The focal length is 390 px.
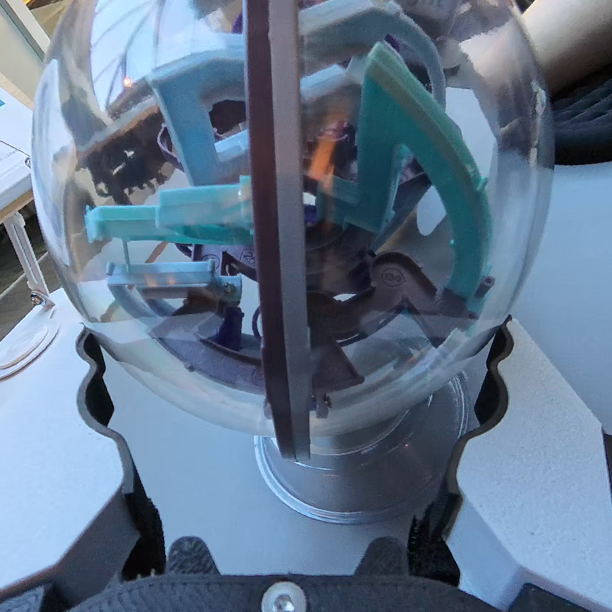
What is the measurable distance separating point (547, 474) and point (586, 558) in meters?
0.015

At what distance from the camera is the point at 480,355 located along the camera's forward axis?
0.625 feet

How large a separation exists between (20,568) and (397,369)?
0.263ft

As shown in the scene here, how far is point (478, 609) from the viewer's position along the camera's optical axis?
47 millimetres

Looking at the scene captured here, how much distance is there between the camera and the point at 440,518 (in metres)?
0.072

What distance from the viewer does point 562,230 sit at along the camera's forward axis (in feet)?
0.766

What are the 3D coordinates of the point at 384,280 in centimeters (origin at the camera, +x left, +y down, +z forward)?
(-1.7, -0.5, 8.5)

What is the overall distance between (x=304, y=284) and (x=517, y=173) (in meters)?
0.059

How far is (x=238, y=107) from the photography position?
0.257 feet

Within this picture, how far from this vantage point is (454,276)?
0.087m

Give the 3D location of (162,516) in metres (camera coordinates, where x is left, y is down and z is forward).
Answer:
(0.075, 0.111, 0.192)

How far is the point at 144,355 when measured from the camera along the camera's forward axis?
95mm

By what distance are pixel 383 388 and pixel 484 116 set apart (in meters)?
0.064

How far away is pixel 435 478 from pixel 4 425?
0.484ft

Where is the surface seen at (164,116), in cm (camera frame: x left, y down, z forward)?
(2.9, -3.7, 8.0)

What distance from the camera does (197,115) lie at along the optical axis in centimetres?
7.8

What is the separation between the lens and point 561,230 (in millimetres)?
233
